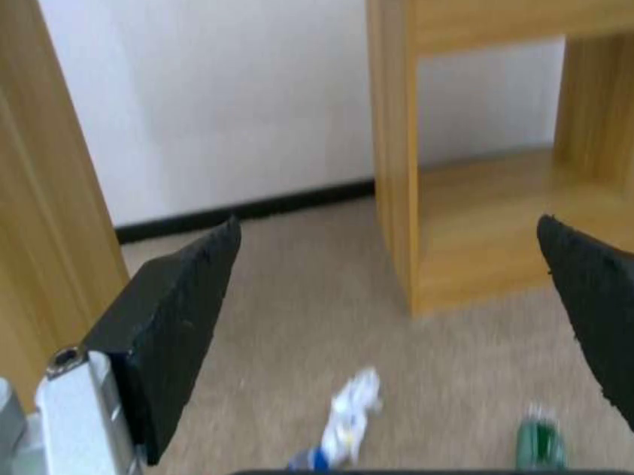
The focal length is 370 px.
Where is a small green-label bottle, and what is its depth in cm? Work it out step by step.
Position in the image: (540, 441)
Endpoints: (516, 438), (563, 436)
Size in the image = sqrt((563 - 516)^2 + (438 - 436)^2) = 47 px
Real size: about 5.9 cm
Distance from the camera = focal length * real size / size in the image = 370 * 5.9 / 47 = 46.4 cm
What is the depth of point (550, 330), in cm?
67.5
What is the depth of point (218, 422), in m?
0.600
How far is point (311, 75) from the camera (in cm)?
100.9
